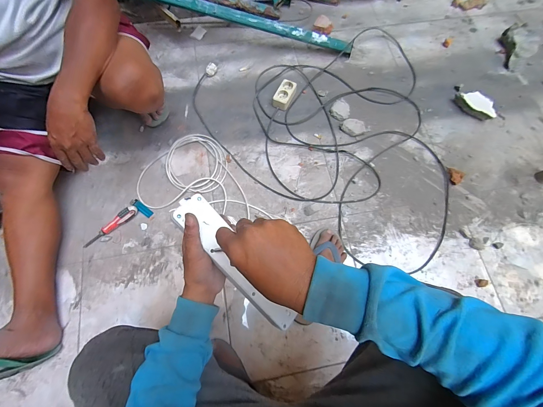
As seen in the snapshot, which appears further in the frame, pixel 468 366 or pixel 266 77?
pixel 266 77

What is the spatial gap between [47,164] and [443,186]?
47.20 inches

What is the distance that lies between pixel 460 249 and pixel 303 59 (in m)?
0.89

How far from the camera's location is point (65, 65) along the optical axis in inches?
19.97

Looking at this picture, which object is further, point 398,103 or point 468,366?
point 398,103

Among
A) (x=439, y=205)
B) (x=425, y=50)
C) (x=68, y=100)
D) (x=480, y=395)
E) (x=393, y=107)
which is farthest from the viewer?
(x=425, y=50)

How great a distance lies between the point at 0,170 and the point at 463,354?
3.154ft

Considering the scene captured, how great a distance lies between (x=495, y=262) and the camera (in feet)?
2.55

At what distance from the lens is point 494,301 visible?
0.75 meters

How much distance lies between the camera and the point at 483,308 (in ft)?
0.75

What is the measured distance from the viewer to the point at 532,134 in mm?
941

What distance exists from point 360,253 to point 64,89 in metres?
0.83

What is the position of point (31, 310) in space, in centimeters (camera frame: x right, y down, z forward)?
(-60.8, 27.2, 63.7)

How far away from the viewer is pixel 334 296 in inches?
9.03

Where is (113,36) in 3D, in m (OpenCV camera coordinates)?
(-0.353, -0.372, 0.561)

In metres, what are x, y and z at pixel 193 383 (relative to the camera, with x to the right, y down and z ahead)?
(-0.107, 0.250, 0.347)

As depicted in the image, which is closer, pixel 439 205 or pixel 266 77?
pixel 439 205

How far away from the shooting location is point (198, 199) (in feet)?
1.26

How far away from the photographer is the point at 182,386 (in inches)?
13.09

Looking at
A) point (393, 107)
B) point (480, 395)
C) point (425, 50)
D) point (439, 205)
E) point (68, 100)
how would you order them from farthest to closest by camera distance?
1. point (425, 50)
2. point (393, 107)
3. point (439, 205)
4. point (68, 100)
5. point (480, 395)

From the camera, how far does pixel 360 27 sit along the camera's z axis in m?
1.07

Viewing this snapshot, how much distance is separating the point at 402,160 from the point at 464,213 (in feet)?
0.86

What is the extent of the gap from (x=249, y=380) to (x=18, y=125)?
923 mm
